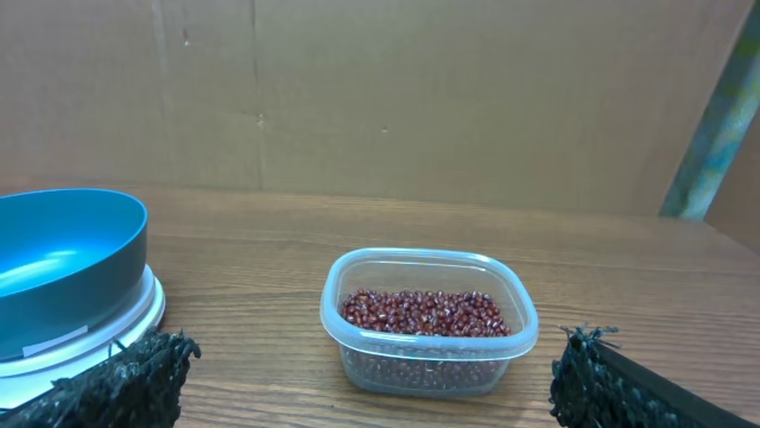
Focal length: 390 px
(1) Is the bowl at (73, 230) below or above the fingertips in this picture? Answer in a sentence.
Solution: The bowl at (73, 230) appears above the fingertips in the picture.
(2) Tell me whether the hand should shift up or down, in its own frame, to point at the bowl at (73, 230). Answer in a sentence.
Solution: In the end effector's frame, the vertical direction toward the bowl at (73, 230) is down.
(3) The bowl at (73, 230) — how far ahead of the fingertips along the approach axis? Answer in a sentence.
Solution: The axial distance from the jaws to the bowl at (73, 230) is 241 millimetres.
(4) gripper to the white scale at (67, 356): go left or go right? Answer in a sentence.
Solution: From the hand's current position, the white scale is to the left.
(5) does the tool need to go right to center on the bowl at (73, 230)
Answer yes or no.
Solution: No.
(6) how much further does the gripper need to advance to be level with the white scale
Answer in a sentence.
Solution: Along the gripper's pointing direction, the white scale lies ahead of the fingertips by 126 millimetres.
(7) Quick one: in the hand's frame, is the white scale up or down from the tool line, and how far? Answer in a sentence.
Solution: Viewed through the wrist-mounted camera, the white scale is displaced vertically from the gripper's boresight by 130 millimetres down.
